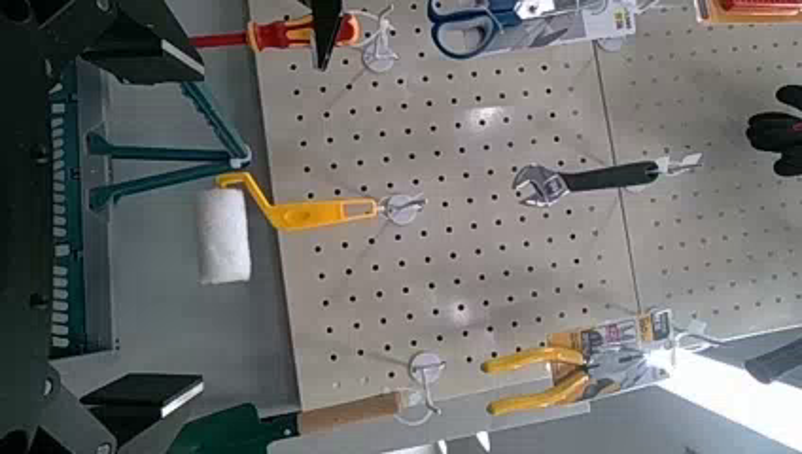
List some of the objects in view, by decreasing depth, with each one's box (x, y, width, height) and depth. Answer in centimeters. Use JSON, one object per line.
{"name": "white pegboard", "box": [598, 6, 204, 331], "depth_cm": 49.7}
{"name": "white pegboard hook", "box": [348, 4, 51, 70], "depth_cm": 45.8}
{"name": "white pegboard", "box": [257, 0, 379, 409], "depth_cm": 45.7}
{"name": "white pegboard hook", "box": [378, 193, 49, 32], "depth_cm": 44.7}
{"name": "white pegboard hook", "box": [409, 352, 37, 62], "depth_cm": 44.1}
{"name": "white pegboard hook", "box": [654, 153, 48, 23], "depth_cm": 40.1}
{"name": "yellow pliers", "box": [482, 346, 161, 70], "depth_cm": 38.0}
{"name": "white paint roller", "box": [197, 189, 55, 95], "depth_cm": 34.3}

